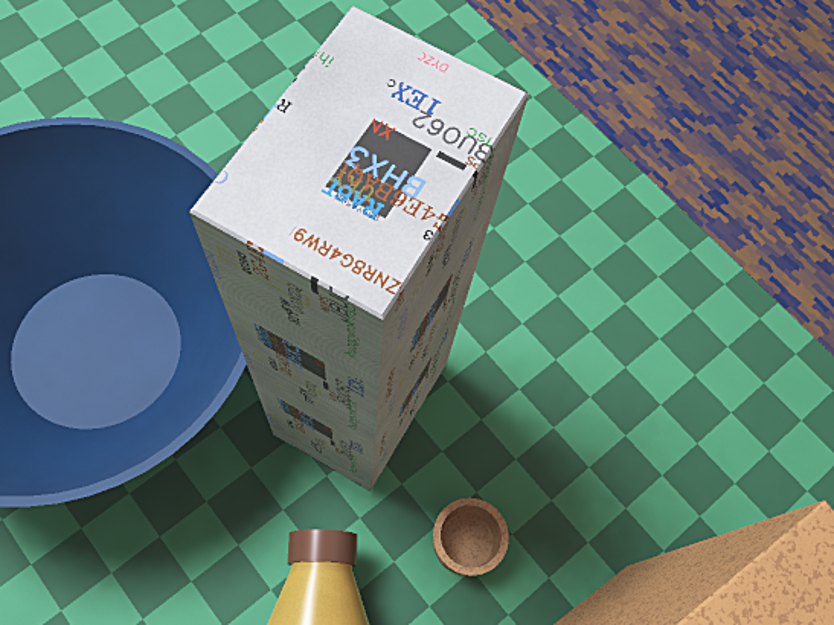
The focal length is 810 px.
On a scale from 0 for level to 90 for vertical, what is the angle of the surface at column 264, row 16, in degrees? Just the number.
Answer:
0
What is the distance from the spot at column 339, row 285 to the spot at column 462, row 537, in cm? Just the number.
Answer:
22.0
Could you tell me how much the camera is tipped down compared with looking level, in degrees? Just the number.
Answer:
66
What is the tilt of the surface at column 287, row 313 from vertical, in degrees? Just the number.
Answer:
0
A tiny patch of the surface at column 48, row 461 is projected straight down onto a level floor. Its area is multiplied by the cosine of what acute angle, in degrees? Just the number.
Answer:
55
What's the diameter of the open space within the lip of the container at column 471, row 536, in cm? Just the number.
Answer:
2.7
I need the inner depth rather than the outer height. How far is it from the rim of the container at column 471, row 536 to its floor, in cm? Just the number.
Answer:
1.6
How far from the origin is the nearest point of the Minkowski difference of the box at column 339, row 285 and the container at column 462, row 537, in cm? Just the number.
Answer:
3.4
